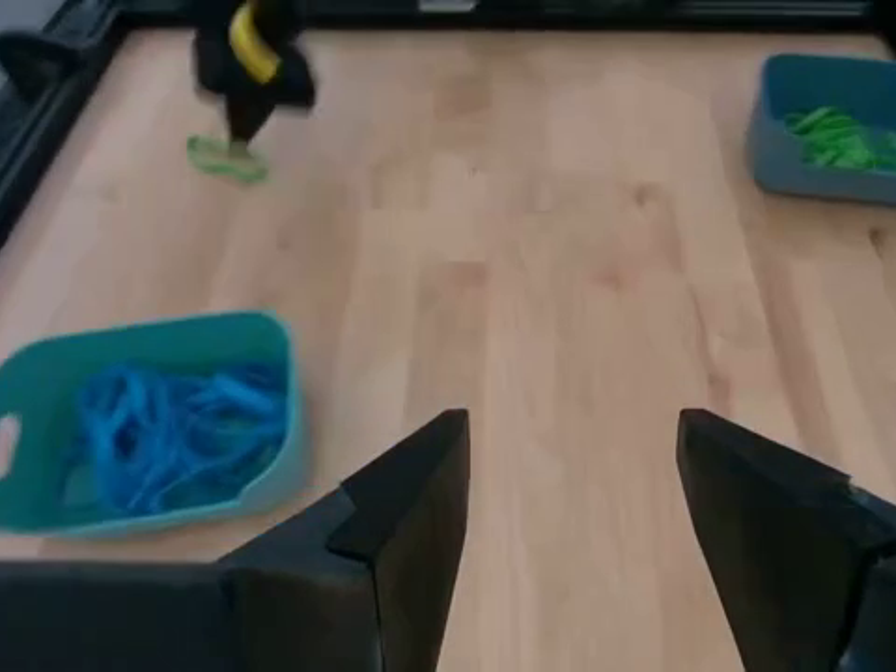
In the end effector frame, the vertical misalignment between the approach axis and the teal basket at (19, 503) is 122 mm down.
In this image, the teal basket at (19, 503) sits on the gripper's left.
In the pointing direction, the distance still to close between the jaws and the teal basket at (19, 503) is 155 mm.
